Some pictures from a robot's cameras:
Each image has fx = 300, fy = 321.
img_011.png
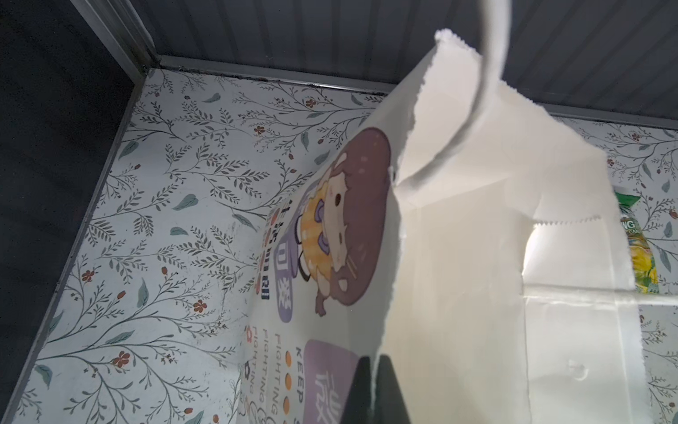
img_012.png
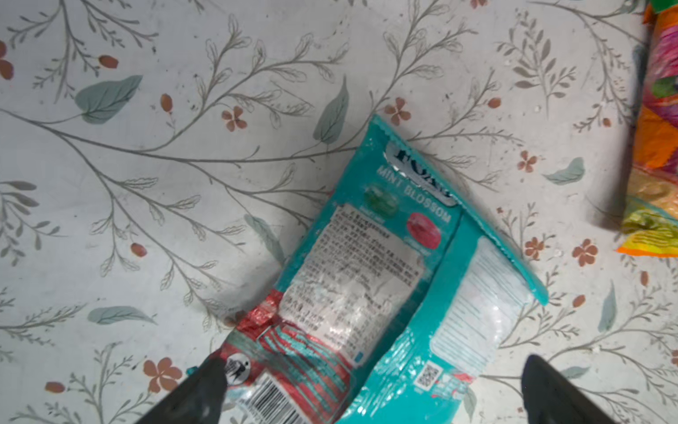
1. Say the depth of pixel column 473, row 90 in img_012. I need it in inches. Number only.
6.4
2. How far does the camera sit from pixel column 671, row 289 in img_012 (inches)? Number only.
7.0
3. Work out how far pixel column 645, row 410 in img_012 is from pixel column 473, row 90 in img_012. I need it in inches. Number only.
9.2
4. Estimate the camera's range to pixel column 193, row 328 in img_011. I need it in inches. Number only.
15.2
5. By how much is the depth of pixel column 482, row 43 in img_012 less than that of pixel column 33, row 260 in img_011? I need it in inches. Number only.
9.5
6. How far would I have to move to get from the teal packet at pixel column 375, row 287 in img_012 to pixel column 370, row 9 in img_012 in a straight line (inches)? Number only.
5.4
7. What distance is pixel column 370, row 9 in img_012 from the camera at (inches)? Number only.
6.2
